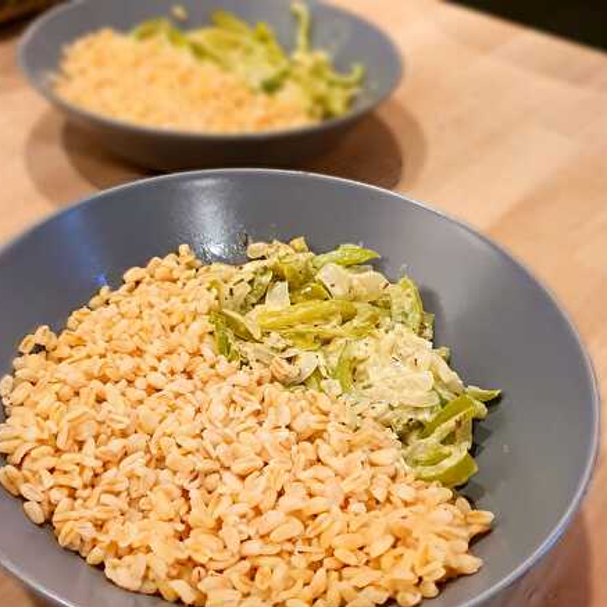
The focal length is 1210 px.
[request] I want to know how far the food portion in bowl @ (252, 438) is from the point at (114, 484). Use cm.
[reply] 4.8 cm
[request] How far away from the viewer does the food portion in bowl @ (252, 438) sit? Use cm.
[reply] 40.2 cm
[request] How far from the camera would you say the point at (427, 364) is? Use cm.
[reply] 43.1 cm
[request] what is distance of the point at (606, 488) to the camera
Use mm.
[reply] 457 mm
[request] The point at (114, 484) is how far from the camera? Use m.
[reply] 0.392 m
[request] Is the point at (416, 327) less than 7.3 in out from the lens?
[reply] No
